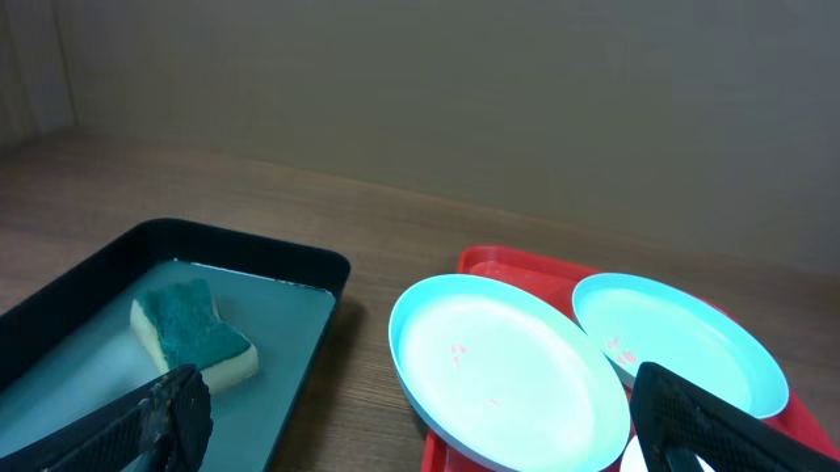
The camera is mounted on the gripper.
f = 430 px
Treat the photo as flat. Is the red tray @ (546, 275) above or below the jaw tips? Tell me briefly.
In the photo, the red tray @ (546, 275) is above the jaw tips.

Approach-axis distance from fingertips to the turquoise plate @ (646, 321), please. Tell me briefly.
11.3 inches from the fingertips.

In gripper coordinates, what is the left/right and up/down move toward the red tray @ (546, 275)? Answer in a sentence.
Move the gripper 5.6 inches right and 7.1 inches down.

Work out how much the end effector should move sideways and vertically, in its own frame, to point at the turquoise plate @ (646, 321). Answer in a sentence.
Move 9.3 inches right and 7.9 inches down.

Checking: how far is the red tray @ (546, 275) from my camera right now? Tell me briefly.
19.1 inches from the camera.

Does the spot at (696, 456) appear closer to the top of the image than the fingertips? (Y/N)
N.

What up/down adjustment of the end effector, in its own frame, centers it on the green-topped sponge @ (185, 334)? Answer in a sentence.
Move the gripper 4.3 inches down.

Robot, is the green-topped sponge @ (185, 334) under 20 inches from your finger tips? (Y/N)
Y

